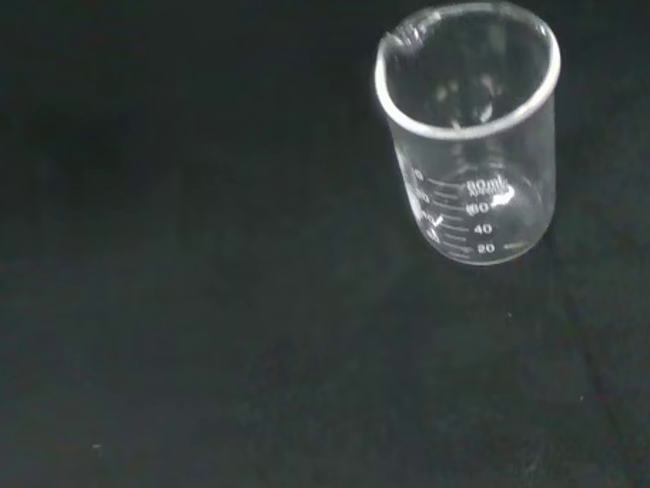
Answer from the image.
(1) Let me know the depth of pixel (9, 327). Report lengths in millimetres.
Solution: about 343 millimetres
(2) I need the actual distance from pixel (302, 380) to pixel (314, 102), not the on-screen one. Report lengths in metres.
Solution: about 0.128 metres
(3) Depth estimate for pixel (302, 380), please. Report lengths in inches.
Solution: about 11.8 inches
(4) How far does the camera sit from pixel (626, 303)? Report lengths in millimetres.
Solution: about 289 millimetres
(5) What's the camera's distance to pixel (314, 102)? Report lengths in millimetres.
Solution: about 369 millimetres
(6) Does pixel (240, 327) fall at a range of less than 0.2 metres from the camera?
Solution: no
